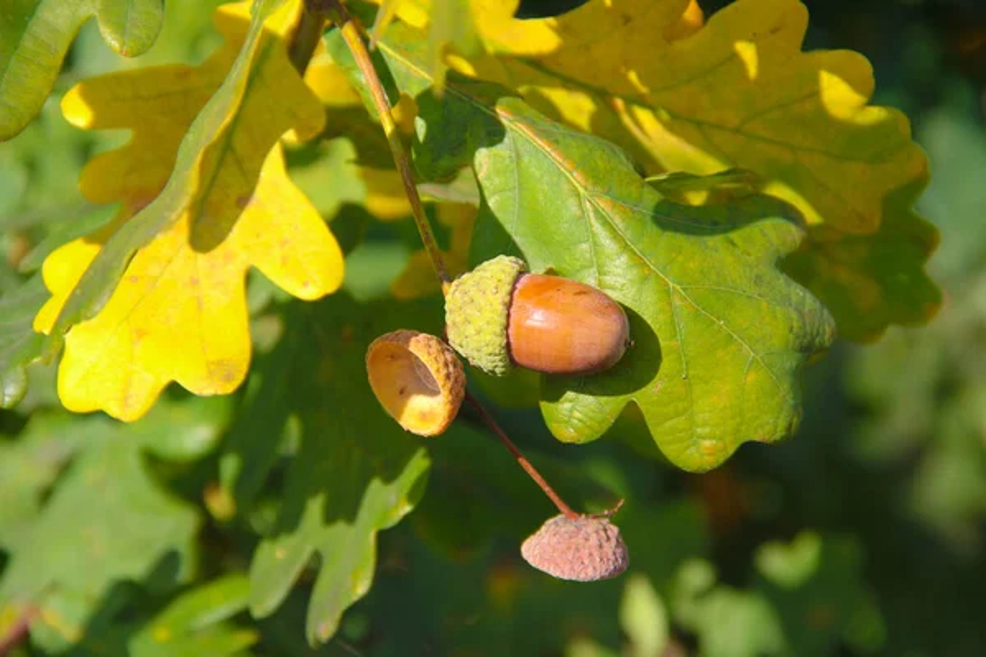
(1) Tell me the distance between the green oak leaf at <633, 257> and the shiny acorn nut at <533, 321>. (in cm)
Solution: 2.7 cm
(2) Find the distance between the green oak leaf at <633, 257> and the camera. (in cm)
Solution: 32.0 cm
(3) Give the depth of the shiny acorn nut at <533, 321> relative to the camera. (in cm)
Solution: 30.2 cm
(4) nearer the camera? the spot at pixel <763, 105> or the spot at pixel <955, 28>
Solution: the spot at pixel <763, 105>
